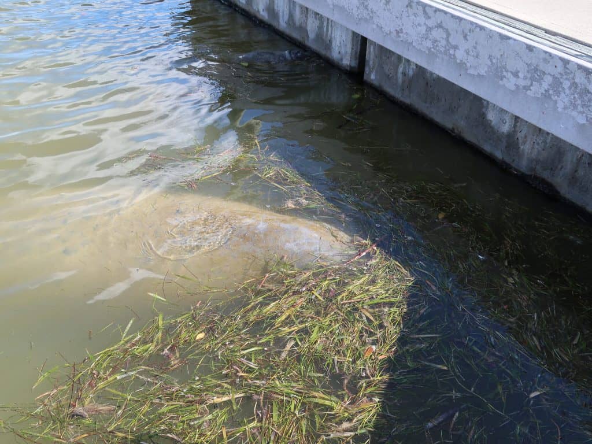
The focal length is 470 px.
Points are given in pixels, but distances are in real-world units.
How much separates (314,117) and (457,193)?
2.16 m

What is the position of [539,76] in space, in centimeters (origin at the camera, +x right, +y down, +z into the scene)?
(161, -96, 310)

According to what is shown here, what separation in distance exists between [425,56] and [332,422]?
3133 millimetres

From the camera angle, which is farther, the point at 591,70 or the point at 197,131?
the point at 197,131

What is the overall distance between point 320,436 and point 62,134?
428cm

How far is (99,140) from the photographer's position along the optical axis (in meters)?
4.94

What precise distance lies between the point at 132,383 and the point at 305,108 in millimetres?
4283

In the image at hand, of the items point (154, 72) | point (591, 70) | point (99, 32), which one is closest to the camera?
point (591, 70)

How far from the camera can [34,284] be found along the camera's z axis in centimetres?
320

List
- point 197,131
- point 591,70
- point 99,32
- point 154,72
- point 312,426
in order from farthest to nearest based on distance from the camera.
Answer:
point 99,32 → point 154,72 → point 197,131 → point 591,70 → point 312,426

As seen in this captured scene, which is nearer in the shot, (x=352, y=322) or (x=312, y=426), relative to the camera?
(x=312, y=426)

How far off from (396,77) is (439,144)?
1.30 metres

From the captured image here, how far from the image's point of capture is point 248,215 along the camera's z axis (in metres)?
3.88

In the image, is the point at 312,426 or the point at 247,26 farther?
the point at 247,26

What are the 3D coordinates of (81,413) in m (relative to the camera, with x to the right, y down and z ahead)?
(-1.07, 0.96, 2.34)

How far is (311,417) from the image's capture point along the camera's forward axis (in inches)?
93.1

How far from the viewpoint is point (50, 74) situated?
6352 mm

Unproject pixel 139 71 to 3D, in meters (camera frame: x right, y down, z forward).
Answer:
(-2.20, -2.12, 6.58)

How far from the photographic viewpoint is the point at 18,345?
2777 mm

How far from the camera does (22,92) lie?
5.86m

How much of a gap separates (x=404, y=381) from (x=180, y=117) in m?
4.14

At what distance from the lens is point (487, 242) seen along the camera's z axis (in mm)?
3689

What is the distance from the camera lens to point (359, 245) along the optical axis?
3.58 meters
